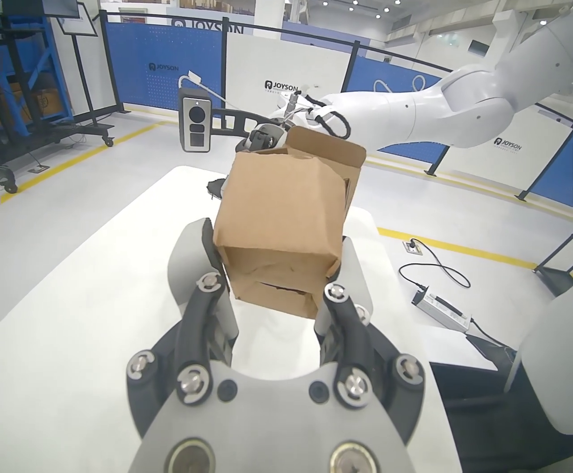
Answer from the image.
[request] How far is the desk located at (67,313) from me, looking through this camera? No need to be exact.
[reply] 269 mm
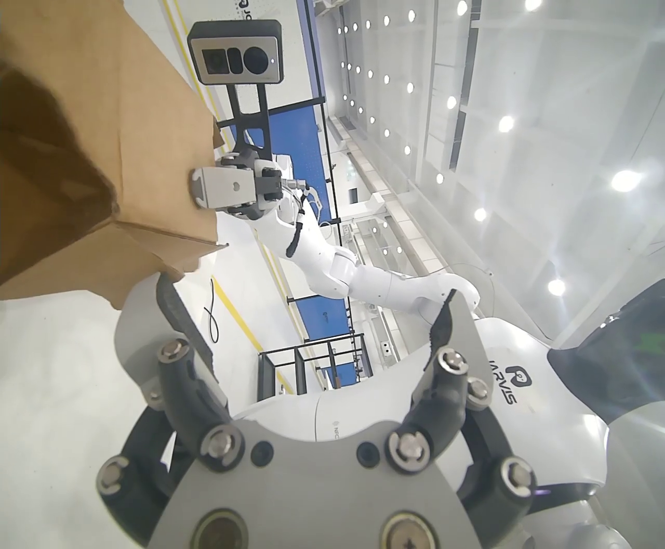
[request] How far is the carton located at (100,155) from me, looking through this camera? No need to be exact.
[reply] 61 mm
